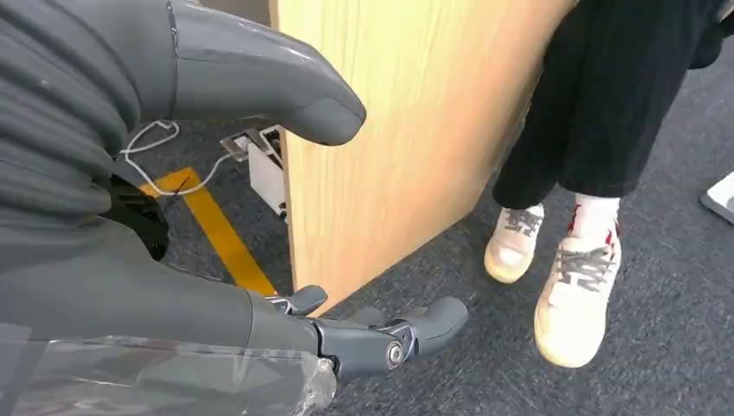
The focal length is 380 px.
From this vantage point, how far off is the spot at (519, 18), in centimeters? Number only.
56.1

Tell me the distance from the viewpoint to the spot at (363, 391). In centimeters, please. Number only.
71.2

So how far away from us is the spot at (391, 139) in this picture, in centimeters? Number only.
54.4

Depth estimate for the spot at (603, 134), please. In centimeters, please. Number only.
56.8

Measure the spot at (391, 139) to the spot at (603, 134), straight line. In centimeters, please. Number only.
32.7

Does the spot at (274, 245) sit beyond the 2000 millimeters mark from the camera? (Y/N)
N

